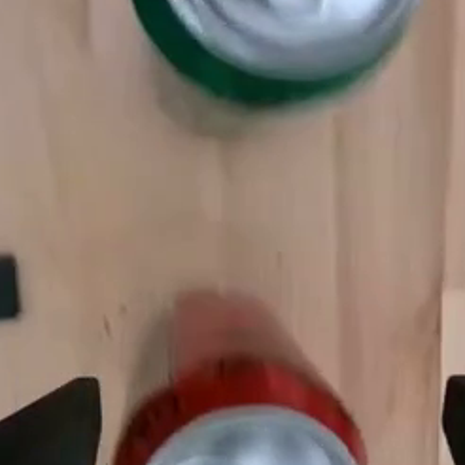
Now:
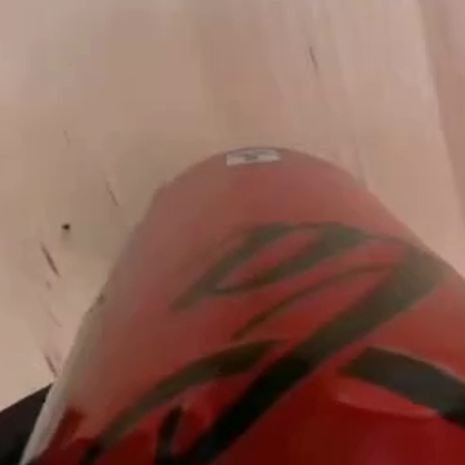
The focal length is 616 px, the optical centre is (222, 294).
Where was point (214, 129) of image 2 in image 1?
[219, 277]
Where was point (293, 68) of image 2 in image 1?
[268, 258]
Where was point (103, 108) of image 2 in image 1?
[164, 251]
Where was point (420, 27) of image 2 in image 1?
[334, 255]
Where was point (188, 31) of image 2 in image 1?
[219, 225]
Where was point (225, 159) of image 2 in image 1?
[221, 294]
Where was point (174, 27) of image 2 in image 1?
[213, 222]
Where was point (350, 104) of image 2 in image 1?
[292, 283]
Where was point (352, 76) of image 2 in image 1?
[296, 269]
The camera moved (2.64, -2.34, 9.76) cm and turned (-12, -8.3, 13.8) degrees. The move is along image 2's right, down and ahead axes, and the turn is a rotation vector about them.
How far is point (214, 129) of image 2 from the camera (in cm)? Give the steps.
In image 1: (219, 277)
Lens distortion: small
Corrected for the turn = (219, 277) rotated by (12, 8.3, -13.8) degrees = (289, 136)
Disparity in x = 289 − 214 = 75 px
Pixels from centre = 289 − 222 = 67 px
Depth = (focal length × move right − pixels from centre × move ahead) ÷ disparity = (616 × 2.64 − 67 × 9.76) ÷ 75 = (1626.24 − 653.92) ÷ 75 = 972.32 ÷ 75 = 13.0 cm
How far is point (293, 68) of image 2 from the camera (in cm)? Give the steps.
In image 1: (268, 258)
Lens distortion: small
Corrected for the turn = (268, 258) rotated by (12, 8.3, -13.8) degrees = (336, 102)
Disparity in x = 336 − 293 = 43 px
Pixels from centre = 336 − 222 = 114 px
Depth = (focal length × move right − pixels from centre × move ahead) ÷ disparity = (616 × 2.64 − 114 × 9.76) ÷ 43 = (1626.24 − 1112.64) ÷ 43 = 513.6 ÷ 43 = 11.9 cm
